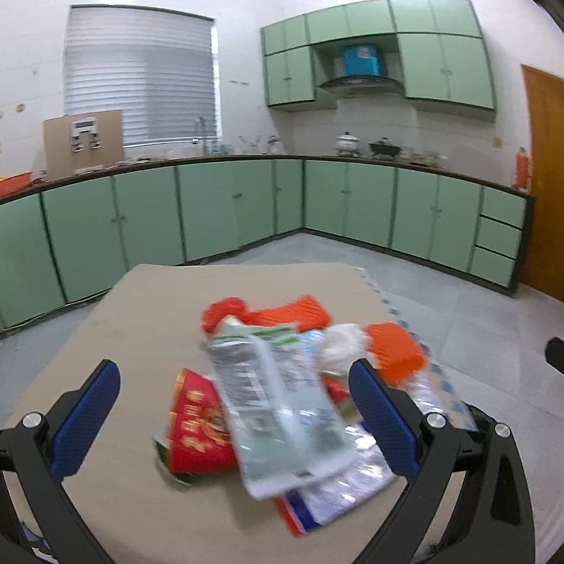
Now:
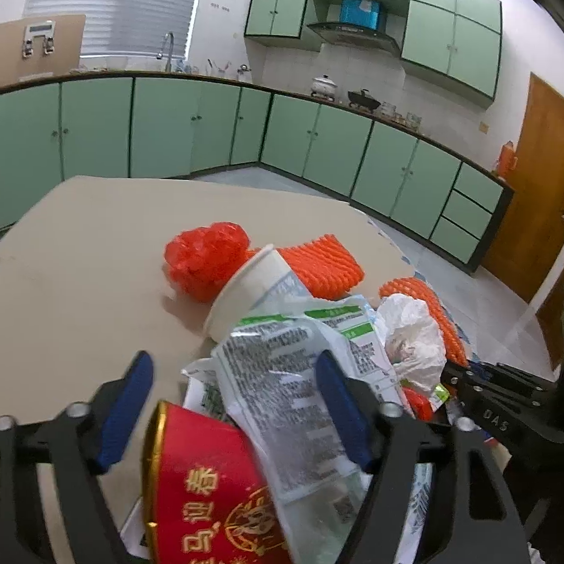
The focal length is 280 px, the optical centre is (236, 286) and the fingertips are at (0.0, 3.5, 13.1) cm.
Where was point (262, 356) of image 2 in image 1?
[225, 354]
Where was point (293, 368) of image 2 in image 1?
[241, 359]
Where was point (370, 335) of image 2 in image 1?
[297, 344]
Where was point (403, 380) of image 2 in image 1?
[321, 370]
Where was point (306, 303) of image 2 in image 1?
[252, 329]
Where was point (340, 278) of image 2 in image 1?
[309, 322]
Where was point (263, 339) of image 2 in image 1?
[229, 346]
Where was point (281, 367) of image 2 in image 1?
[236, 359]
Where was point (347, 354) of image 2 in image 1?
[268, 352]
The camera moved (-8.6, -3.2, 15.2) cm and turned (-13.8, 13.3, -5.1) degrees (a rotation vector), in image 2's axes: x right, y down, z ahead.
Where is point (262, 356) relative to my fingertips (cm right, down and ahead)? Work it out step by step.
In image 1: (225, 354)
Lens distortion: small
Corrected for the turn = (225, 354) rotated by (13.8, -13.3, 5.1) degrees = (156, 282)
Disparity in x = 156 − 262 = -106 px
Pixels from centre = 156 − 236 = -80 px
Depth = (focal length × move right − pixels from centre × move ahead) ÷ disparity = (280 × (-8.6) − (-80) × 15.2) ÷ (-106) = (-2408 − (-1216)) ÷ (-106) = -1192 ÷ (-106) = 11.2 cm
Right of the camera = (x − centre x) × depth ÷ focal length = (262 − 236) × 11.2 ÷ 280 = 1.0 cm
Down from the camera = (y − centre y) × depth ÷ focal length = (356 − 286) × 11.2 ÷ 280 = 2.8 cm
Offset = (right, down, depth) − fingertips = (1.0, 2.8, 11.2) − (0.0, 3.5, 13.1) = (1.0, -0.7, -1.9) cm
Between the fingers? maybe
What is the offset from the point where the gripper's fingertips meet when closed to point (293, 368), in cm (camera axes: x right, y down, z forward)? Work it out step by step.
In image 1: (241, 359)
Lens distortion: small
Corrected for the turn = (241, 359) rotated by (13.8, -13.3, 5.1) degrees = (172, 288)
Disparity in x = 172 − 293 = -121 px
Pixels from centre = 172 − 236 = -64 px
Depth = (focal length × move right − pixels from centre × move ahead) ÷ disparity = (280 × (-8.6) − (-64) × 15.2) ÷ (-121) = (-2408 − (-972.8)) ÷ (-121) = -1435.2 ÷ (-121) = 11.9 cm
Right of the camera = (x − centre x) × depth ÷ focal length = (293 − 236) × 11.9 ÷ 280 = 2.4 cm
Down from the camera = (y − centre y) × depth ÷ focal length = (368 − 286) × 11.9 ÷ 280 = 3.5 cm
Offset = (right, down, depth) − fingertips = (2.4, 3.5, 11.9) − (0.0, 3.5, 13.1) = (2.4, 0.0, -1.2) cm
Between the fingers? maybe
